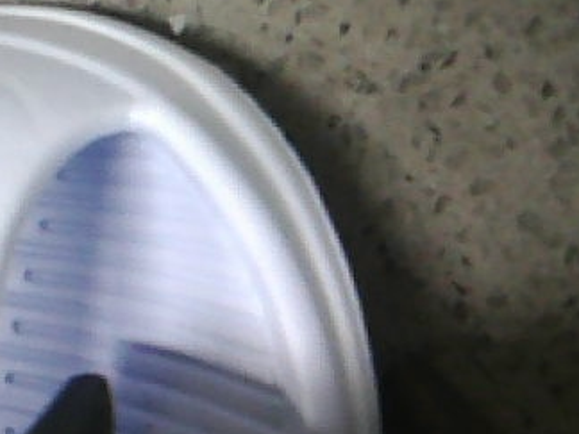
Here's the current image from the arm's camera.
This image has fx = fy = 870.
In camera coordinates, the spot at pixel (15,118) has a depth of 5 inches.
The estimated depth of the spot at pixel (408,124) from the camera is 5 inches.
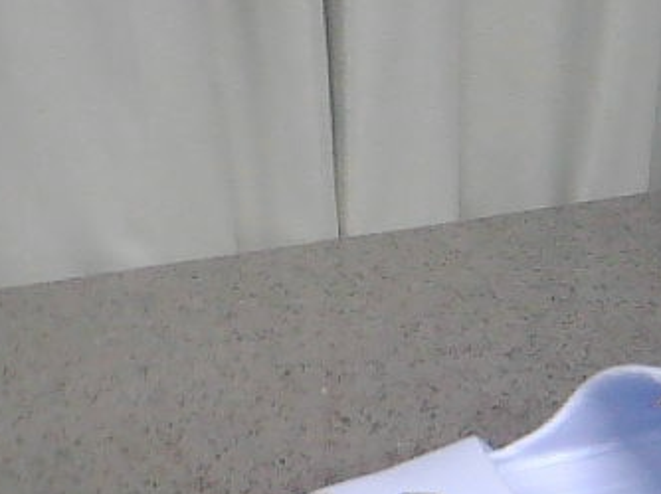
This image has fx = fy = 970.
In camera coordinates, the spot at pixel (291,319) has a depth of 22 inches.
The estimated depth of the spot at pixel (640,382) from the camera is 14 inches.
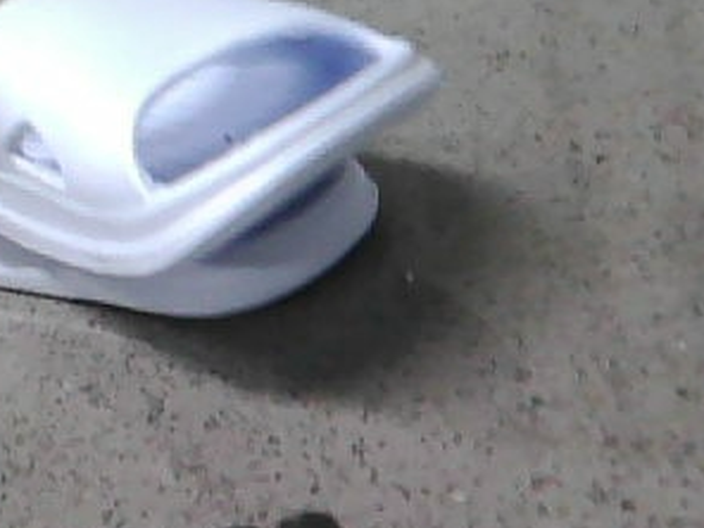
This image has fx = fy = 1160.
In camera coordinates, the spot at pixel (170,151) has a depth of 10 inches.
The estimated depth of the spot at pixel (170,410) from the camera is 12 inches.
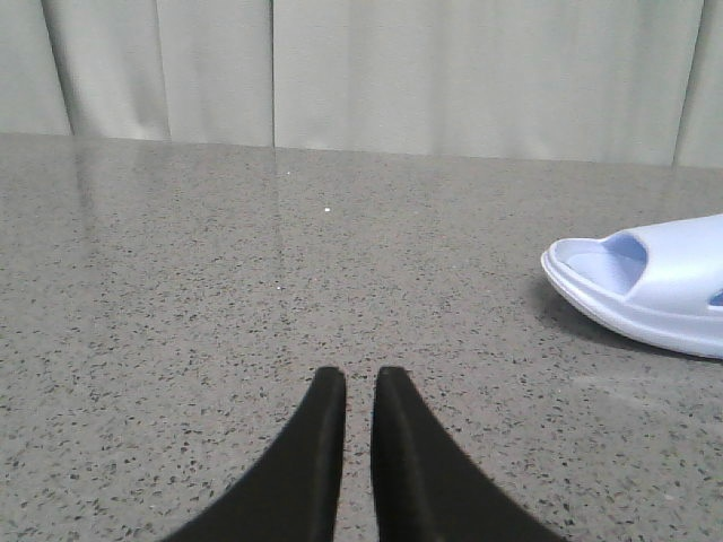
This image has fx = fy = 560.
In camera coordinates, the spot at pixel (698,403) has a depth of 10 inches.
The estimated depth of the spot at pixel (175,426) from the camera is 9 inches.
